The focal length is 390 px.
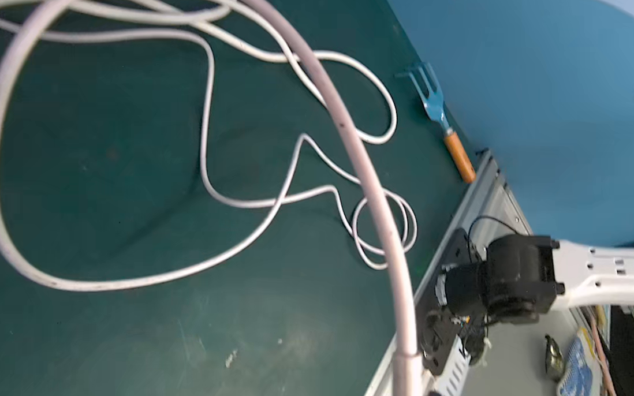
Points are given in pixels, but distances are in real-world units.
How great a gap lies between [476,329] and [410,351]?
0.44 metres

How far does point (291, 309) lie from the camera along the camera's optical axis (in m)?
0.36

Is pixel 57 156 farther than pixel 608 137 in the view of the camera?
No

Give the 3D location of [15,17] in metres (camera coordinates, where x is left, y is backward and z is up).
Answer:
(0.186, -0.295, 0.110)

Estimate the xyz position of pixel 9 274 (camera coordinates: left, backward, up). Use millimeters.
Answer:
(166, -264, -39)

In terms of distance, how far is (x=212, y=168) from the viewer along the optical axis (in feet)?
1.14

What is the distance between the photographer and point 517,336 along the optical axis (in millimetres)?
570

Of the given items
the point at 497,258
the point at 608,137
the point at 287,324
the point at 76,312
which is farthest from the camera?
the point at 608,137

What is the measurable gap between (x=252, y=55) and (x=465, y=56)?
14.62 inches

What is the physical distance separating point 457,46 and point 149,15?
0.45 metres

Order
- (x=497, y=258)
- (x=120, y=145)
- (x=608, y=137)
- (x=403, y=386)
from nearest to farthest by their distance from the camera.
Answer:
(x=403, y=386) < (x=120, y=145) < (x=497, y=258) < (x=608, y=137)

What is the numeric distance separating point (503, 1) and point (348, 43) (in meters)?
0.25

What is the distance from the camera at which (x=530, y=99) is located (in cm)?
57.1

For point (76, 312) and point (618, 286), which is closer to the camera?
point (76, 312)

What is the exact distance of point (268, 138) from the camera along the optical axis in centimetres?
38.8

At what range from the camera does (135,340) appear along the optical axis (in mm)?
289

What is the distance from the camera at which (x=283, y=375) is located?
13.36 inches

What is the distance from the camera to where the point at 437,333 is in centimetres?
44.3

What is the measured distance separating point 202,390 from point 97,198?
0.467 ft

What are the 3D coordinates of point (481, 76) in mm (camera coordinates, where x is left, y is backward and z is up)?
(-274, -596, 188)

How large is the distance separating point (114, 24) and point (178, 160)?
10.5 cm

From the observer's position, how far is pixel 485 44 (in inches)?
22.37

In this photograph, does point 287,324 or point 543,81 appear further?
point 543,81
